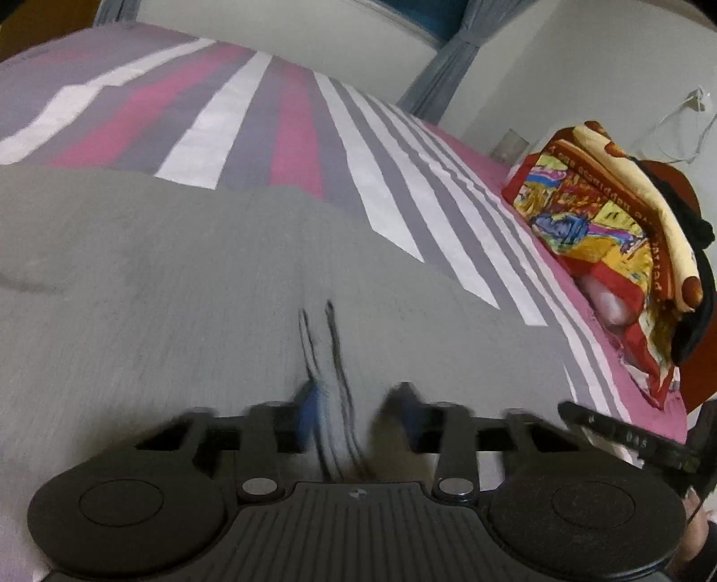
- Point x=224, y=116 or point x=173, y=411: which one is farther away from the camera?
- Point x=224, y=116
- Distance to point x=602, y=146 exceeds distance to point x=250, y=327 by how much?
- 0.516 metres
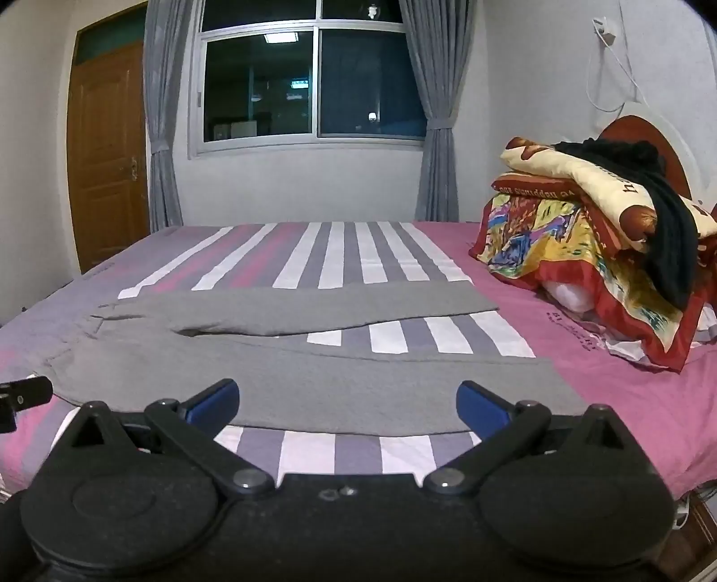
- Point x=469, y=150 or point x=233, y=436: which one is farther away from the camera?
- Point x=469, y=150
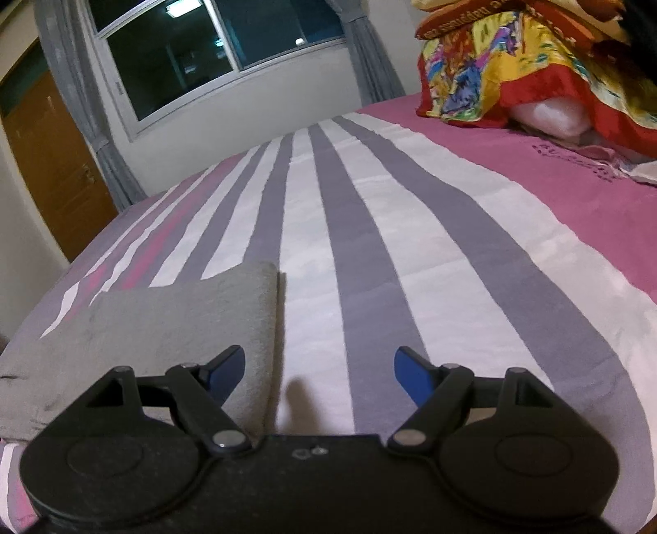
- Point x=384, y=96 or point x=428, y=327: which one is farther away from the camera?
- Point x=384, y=96
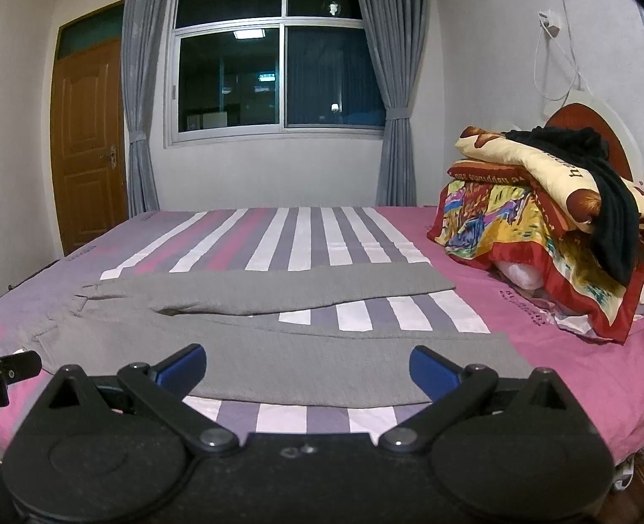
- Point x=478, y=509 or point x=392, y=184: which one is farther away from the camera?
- Point x=392, y=184
